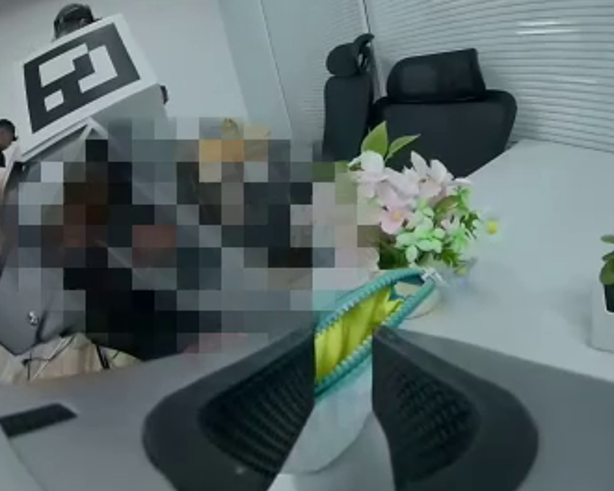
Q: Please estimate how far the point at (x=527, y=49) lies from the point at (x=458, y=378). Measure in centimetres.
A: 93.4 centimetres
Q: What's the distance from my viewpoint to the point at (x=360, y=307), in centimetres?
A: 14.8 centimetres
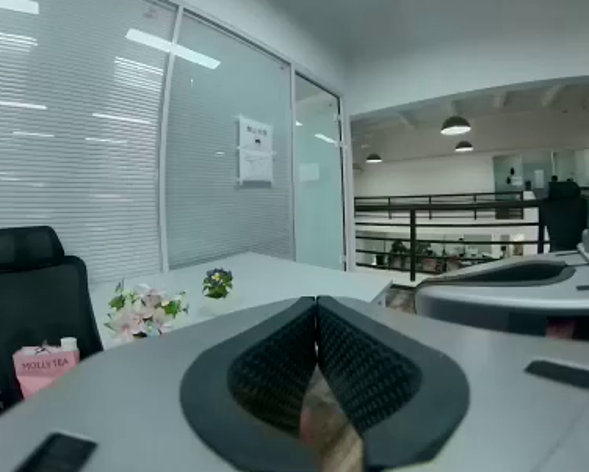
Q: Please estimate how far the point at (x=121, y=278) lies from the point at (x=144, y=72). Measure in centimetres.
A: 110.1 centimetres
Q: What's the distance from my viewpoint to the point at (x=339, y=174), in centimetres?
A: 265.4 centimetres
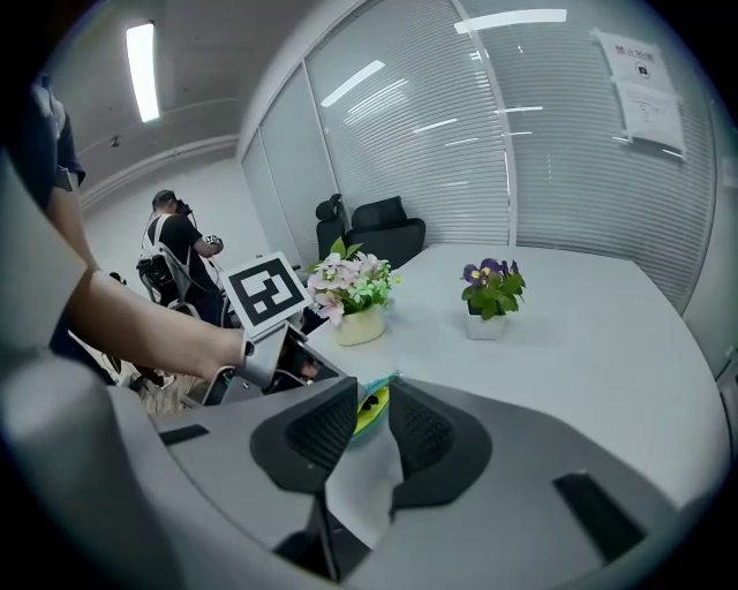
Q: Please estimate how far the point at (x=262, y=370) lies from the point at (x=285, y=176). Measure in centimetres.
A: 205.0 centimetres
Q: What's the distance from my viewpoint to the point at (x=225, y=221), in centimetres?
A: 213.6 centimetres
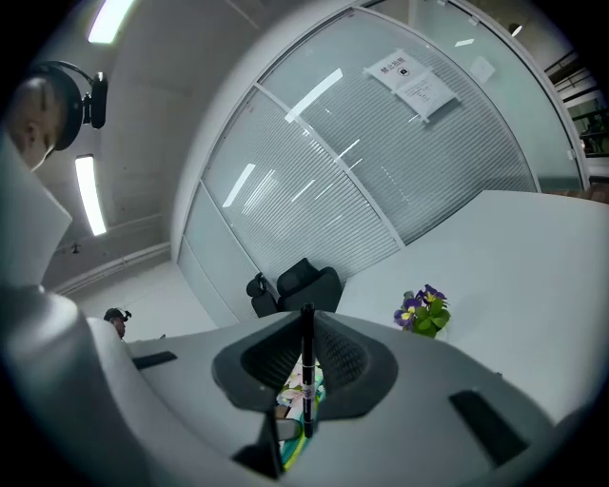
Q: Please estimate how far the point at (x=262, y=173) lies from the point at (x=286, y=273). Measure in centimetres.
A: 77.4 centimetres
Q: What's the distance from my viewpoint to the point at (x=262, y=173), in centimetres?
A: 100.1 centimetres
